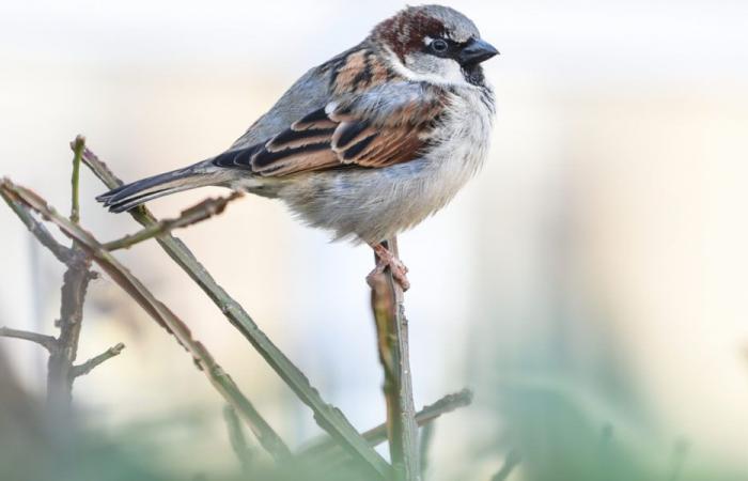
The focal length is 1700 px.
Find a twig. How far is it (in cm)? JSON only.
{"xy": [255, 335], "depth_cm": 54.1}
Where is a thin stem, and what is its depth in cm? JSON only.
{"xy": [420, 419], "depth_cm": 55.7}
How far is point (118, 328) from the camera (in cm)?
51.4
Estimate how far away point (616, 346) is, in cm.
48.8
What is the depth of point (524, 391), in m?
0.444
